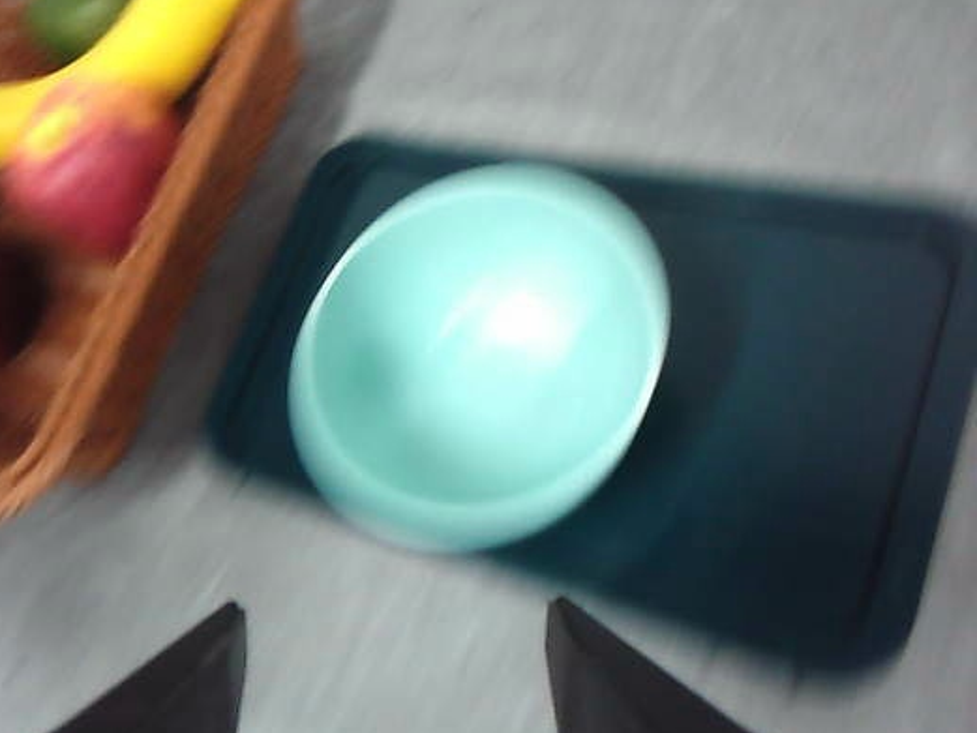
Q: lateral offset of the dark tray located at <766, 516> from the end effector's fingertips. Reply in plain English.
Taken left-right from the claw, the dark tray located at <766, 516> is located 12.1 centimetres to the right.
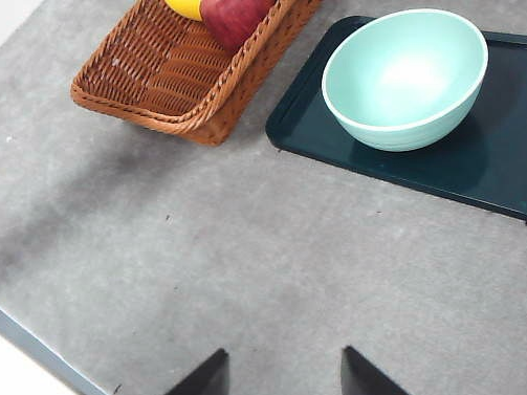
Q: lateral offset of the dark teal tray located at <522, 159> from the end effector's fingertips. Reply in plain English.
Taken left-right from the claw, the dark teal tray located at <522, 159> is located 17.4 centimetres to the right.
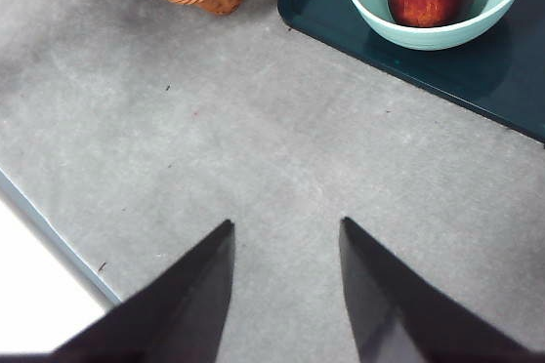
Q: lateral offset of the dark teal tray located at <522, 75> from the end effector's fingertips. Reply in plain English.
Taken left-right from the claw, the dark teal tray located at <522, 75> is located 16.2 centimetres to the right.
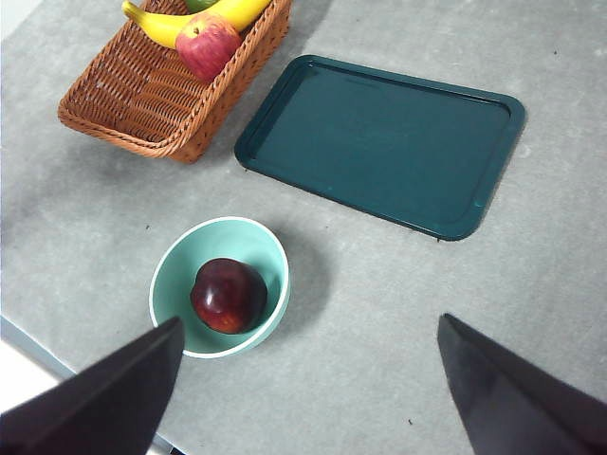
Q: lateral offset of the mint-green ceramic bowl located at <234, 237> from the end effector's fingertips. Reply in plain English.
Taken left-right from the claw, the mint-green ceramic bowl located at <234, 237> is located 7.0 centimetres to the left.
